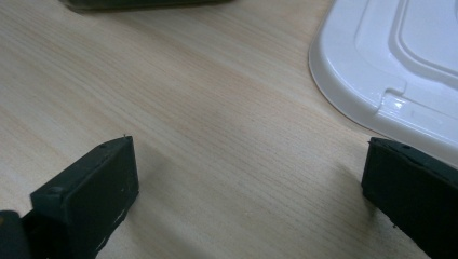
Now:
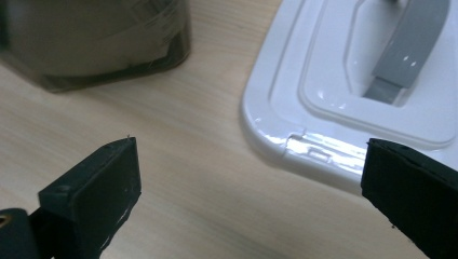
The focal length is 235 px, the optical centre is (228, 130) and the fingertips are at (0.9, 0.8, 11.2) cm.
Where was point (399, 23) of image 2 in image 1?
out of view
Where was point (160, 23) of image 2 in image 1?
out of view
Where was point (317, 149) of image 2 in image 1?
[422, 110]
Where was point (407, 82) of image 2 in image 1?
out of view
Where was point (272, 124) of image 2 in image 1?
[362, 73]
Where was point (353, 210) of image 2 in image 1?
out of view
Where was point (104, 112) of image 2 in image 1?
[137, 40]
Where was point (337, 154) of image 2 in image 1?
[448, 120]
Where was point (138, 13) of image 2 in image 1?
out of view
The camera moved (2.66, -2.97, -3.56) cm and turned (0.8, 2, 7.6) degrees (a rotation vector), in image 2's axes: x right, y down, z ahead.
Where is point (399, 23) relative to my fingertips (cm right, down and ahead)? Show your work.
Same point in image 1: out of view, so can't triangulate
Depth by eye ~ 14.3 cm
Right of the camera = (x - centre x) * depth / focal length = (399 - 228) * 14.3 / 235 = 10.4 cm
Down from the camera = (y - centre y) * depth / focal length = (23 - 130) * 14.3 / 235 = -6.5 cm
From the fingertips = (right, down, depth) - fingertips = (10.4, -6.5, 14.3) - (0.9, 0.8, 11.2) = (9.5, -7.3, 3.1) cm
Between the fingers? no
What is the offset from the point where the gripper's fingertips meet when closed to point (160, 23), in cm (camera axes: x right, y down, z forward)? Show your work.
Same point in image 1: out of view, so can't triangulate
Depth by eye ~ 14.6 cm
Right of the camera = (x - centre x) * depth / focal length = (160 - 228) * 14.6 / 235 = -4.2 cm
Down from the camera = (y - centre y) * depth / focal length = (23 - 130) * 14.6 / 235 = -6.6 cm
From the fingertips = (right, down, depth) - fingertips = (-4.2, -6.6, 14.6) - (0.9, 0.8, 11.2) = (-5.1, -7.4, 3.4) cm
Between the fingers? no
